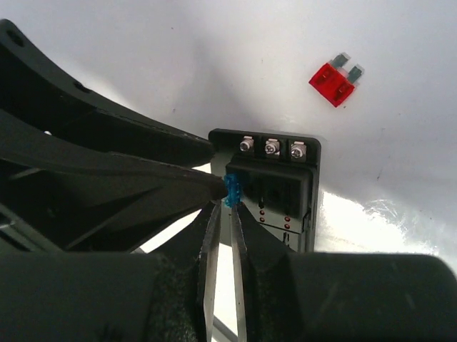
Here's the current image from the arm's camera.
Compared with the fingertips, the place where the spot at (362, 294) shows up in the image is lower.
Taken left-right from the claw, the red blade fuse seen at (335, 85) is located 5.5 centimeters to the right.
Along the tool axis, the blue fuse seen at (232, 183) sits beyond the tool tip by 1.3 centimeters.
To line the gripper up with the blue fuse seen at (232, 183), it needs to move 0.7 centimeters to the right.
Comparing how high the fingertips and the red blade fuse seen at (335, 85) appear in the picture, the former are lower.
